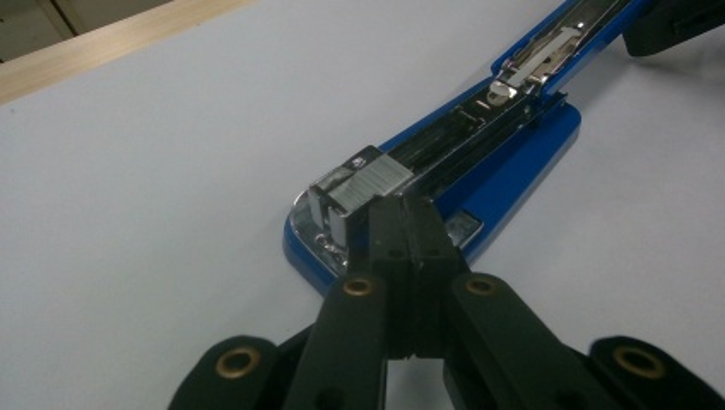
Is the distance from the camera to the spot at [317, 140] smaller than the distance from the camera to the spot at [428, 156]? no
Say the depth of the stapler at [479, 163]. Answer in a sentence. From the viewpoint of this photo, the stapler at [479, 163] is 13.0 cm away.
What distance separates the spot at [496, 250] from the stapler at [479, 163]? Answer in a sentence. The distance separating the spot at [496, 250] and the stapler at [479, 163] is roughly 3.2 cm.
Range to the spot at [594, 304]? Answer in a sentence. The camera is separated from the spot at [594, 304] by 11.9 cm.
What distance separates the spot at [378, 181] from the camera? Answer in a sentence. From the lens, the spot at [378, 181] is about 9.2 cm away.
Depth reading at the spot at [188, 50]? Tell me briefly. The depth at the spot at [188, 50] is 22.1 cm.
